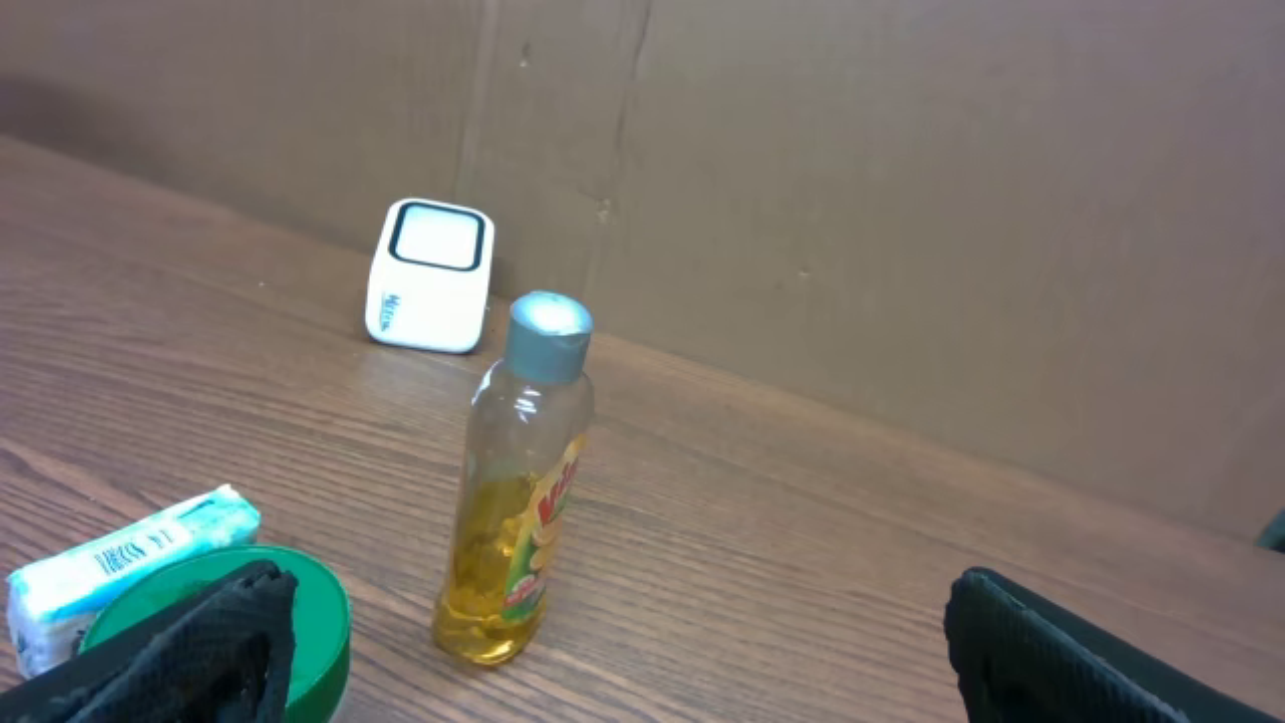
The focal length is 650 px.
Q: For the green-lidded jar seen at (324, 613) to have a larger x coordinate than the silver cap seen at (551, 322), which way must the x-axis increase across the image: right or left?
A: left
Q: With zero at the image's left edge, would a horizontal ruler reading at the bottle seen at (533, 400) exceed one at the green-lidded jar?
A: yes
Q: The white barcode scanner is smaller than the silver cap seen at (551, 322) in real life: true or false?
A: false
Q: With only the camera's flash as light, would the white barcode scanner receive less flash light than the green-lidded jar?
A: yes
